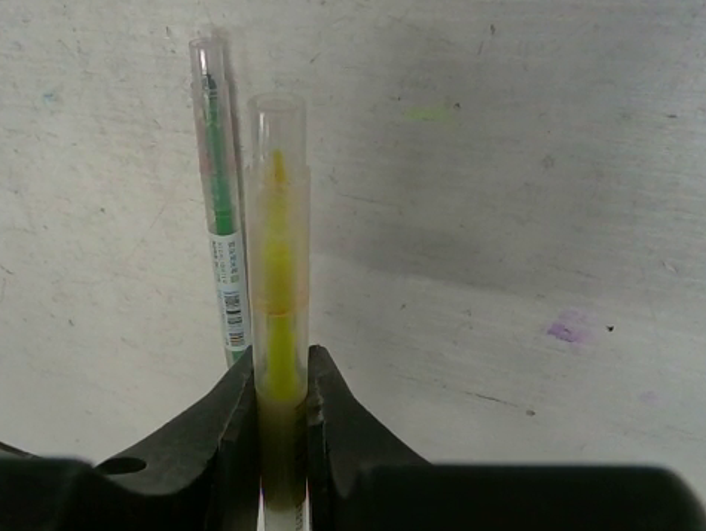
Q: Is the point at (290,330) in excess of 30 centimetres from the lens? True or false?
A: false
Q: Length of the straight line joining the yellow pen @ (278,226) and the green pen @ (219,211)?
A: roughly 7 centimetres
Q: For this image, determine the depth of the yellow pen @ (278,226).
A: roughly 10 centimetres
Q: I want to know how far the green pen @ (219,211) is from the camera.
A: roughly 16 centimetres
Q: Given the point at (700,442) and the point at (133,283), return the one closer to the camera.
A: the point at (700,442)
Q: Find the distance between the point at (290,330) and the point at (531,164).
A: roughly 7 centimetres
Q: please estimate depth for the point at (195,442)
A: roughly 8 centimetres
